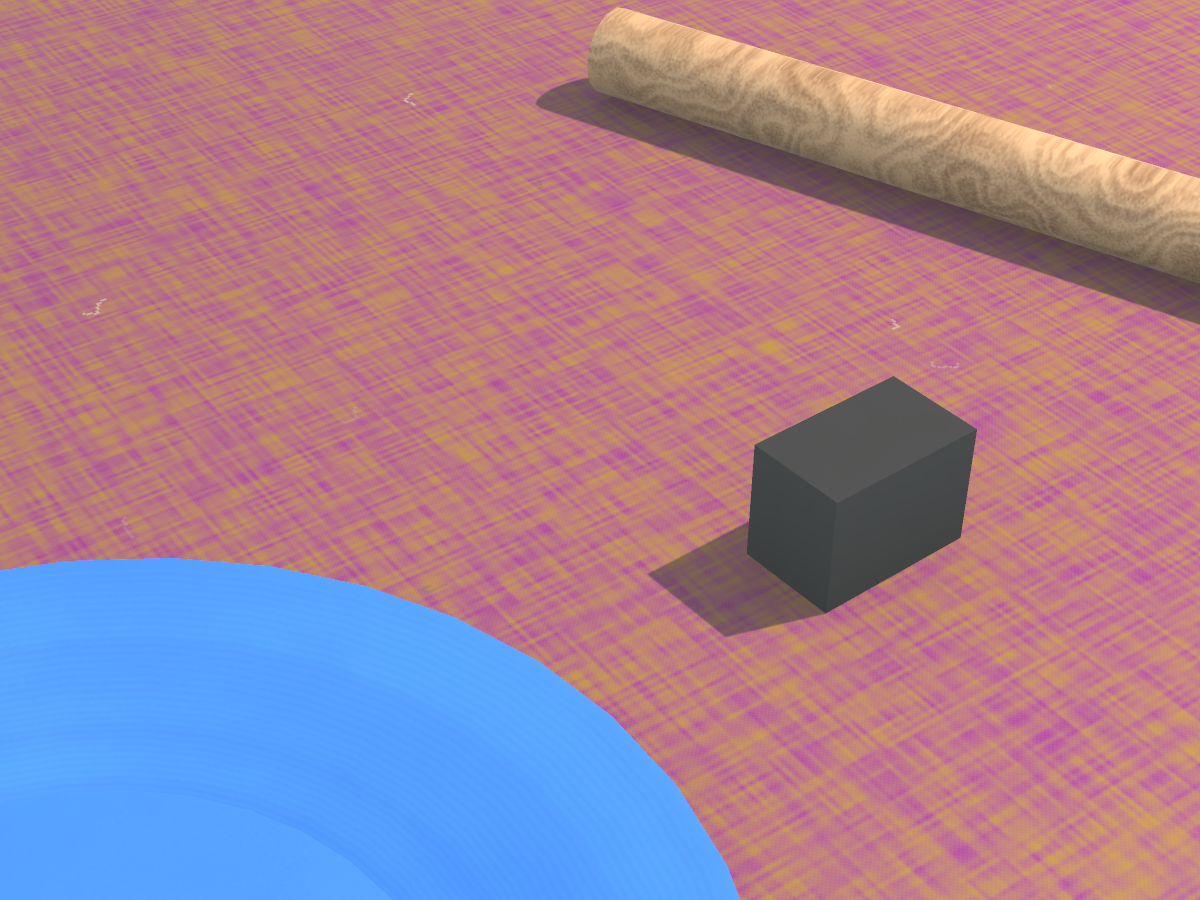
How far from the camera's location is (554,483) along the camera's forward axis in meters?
0.452

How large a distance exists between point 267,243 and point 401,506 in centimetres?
11.6

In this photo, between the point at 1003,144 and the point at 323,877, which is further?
the point at 1003,144

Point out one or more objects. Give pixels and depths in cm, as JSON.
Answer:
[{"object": "block", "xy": [859, 492], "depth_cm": 40.5}]

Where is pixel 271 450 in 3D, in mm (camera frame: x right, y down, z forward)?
(-73, 0, 460)

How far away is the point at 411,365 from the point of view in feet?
1.600

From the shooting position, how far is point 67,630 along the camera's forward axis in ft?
1.281

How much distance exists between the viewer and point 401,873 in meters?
0.355

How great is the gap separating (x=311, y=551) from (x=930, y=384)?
15.2 cm

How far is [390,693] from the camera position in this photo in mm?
379

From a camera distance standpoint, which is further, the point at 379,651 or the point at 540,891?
the point at 379,651

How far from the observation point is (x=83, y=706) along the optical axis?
1.250ft

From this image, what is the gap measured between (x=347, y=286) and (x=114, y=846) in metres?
0.191

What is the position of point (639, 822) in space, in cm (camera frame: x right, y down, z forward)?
(0.7, 6.3, 35.1)

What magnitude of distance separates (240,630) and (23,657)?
40 millimetres

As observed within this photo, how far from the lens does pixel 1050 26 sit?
640 mm

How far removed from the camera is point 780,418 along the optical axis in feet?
1.550

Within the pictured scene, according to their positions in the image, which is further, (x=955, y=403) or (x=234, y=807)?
(x=955, y=403)
